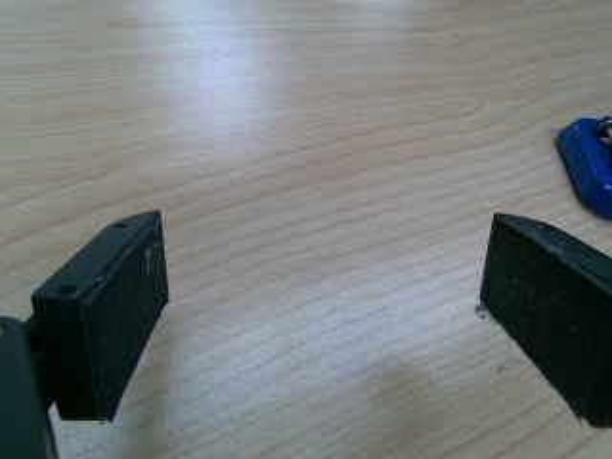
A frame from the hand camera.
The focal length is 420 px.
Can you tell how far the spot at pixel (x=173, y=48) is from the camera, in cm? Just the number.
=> 18.3
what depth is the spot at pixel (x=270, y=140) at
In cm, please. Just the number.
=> 15.9
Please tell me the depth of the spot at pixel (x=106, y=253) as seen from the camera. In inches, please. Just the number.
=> 2.9
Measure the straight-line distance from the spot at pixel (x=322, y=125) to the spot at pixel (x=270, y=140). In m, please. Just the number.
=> 0.024
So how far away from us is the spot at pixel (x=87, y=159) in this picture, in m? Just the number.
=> 0.138
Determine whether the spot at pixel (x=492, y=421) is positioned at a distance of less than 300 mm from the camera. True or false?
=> True.
